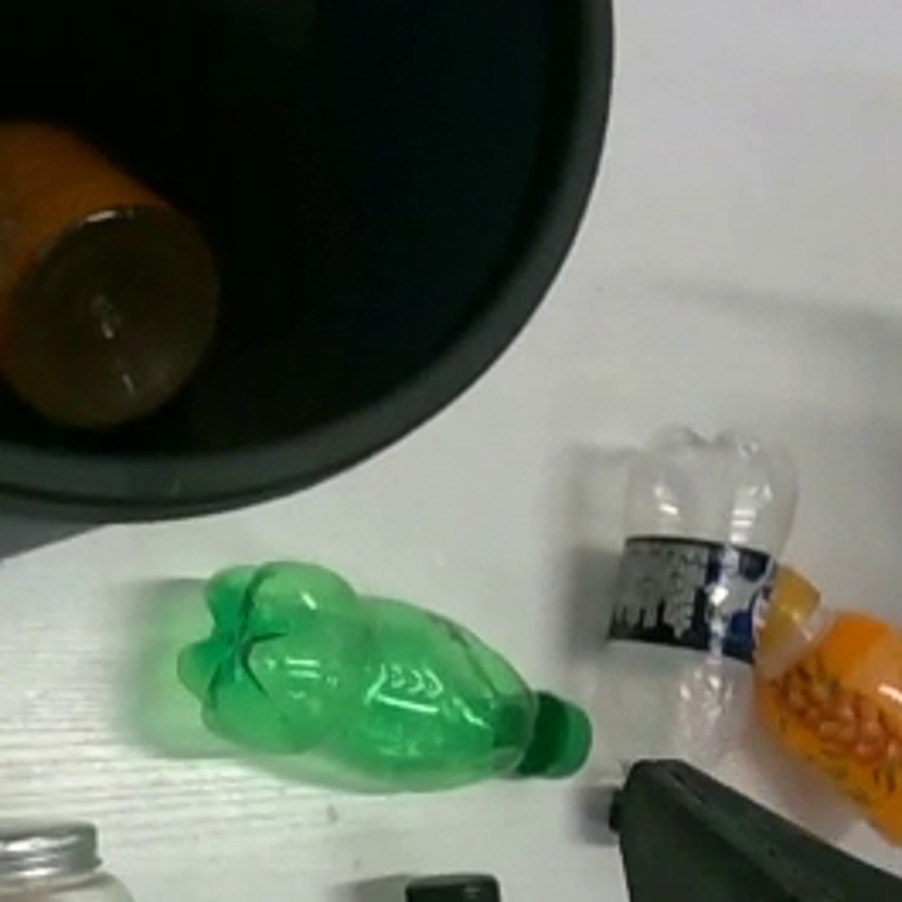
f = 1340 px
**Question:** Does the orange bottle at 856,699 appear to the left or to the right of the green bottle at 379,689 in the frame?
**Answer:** Right

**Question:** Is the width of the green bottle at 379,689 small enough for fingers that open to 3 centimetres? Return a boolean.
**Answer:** False

